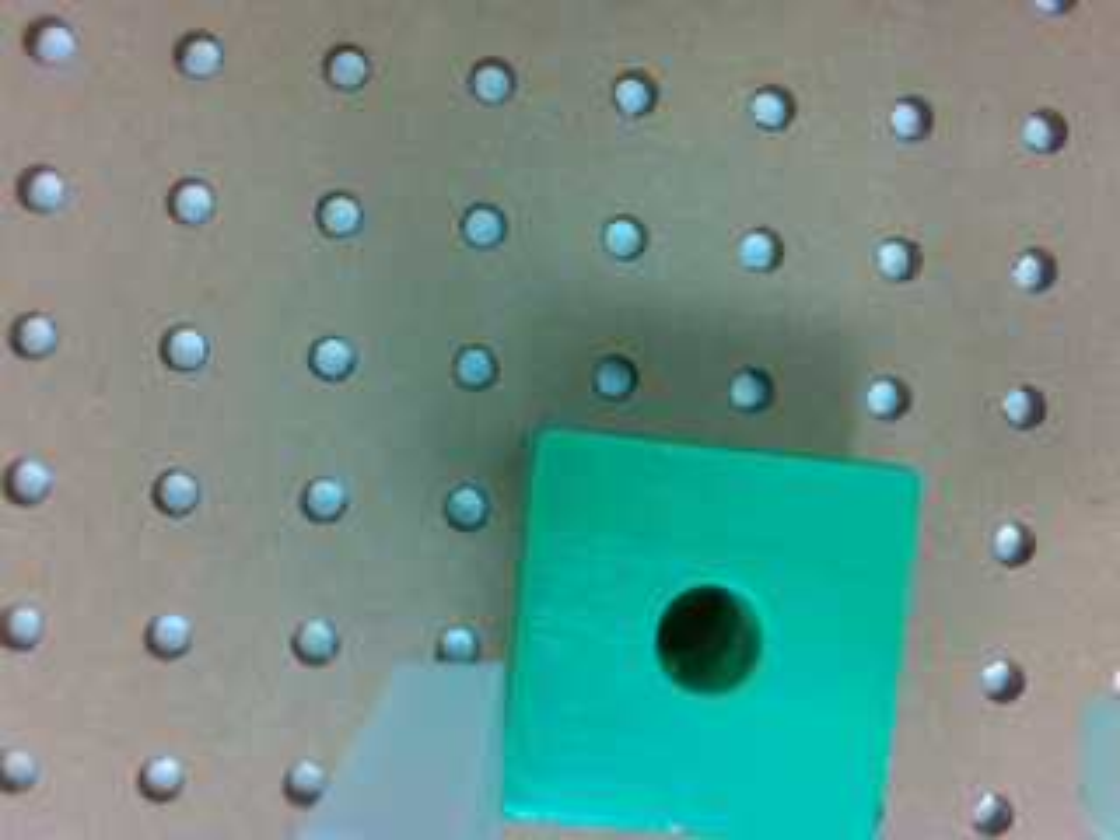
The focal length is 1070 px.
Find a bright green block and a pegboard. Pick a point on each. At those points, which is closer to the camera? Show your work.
Bright green block: at (631, 733), depth ≈ 16.5 cm
Pegboard: at (113, 117), depth ≈ 18.6 cm
Depths: 16.5 < 18.6
Answer: bright green block
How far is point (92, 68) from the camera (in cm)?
18.5
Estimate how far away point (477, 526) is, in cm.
19.3
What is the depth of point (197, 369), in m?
0.188
